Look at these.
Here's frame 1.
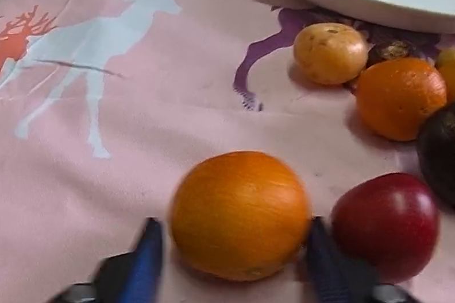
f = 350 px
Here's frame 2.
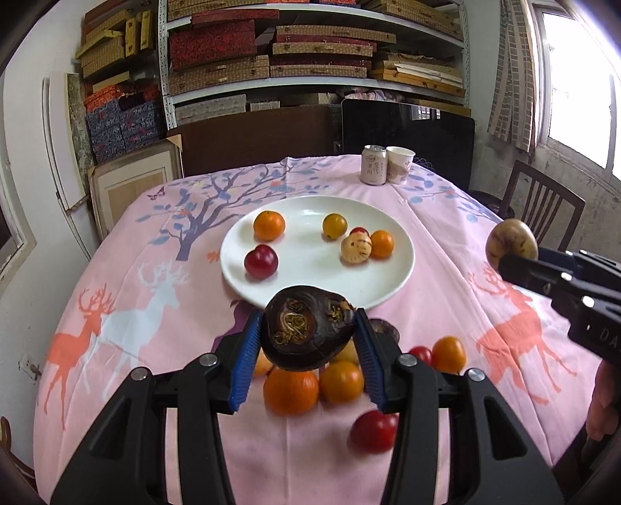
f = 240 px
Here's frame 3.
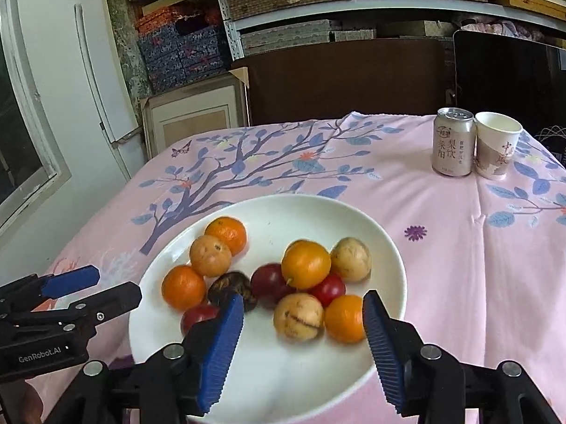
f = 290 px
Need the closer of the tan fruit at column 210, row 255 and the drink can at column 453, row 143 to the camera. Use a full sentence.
Between the drink can at column 453, row 143 and the tan fruit at column 210, row 255, the nearer to the camera turns out to be the tan fruit.

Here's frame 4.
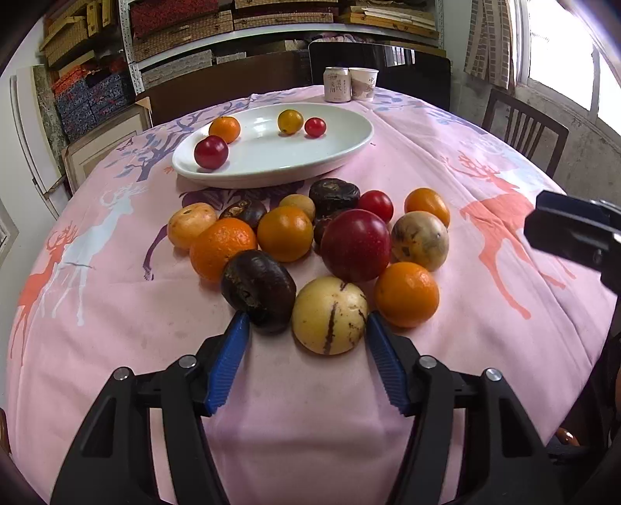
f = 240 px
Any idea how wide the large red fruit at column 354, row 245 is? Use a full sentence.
The span of the large red fruit at column 354, row 245 from edge to edge is 0.04 metres.

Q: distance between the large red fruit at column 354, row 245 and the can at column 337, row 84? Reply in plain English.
Straight-line distance, the large red fruit at column 354, row 245 to the can at column 337, row 84: 0.51 metres.

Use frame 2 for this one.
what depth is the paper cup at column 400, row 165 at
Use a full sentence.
From where the picture was taken, the paper cup at column 400, row 165 is about 0.52 metres away.

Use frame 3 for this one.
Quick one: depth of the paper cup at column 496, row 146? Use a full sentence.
The camera sees the paper cup at column 496, row 146 at a depth of 0.31 metres.

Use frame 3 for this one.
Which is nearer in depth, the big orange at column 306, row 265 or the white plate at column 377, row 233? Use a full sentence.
When the big orange at column 306, row 265 and the white plate at column 377, row 233 are compared by distance to the camera, the closer is the big orange.

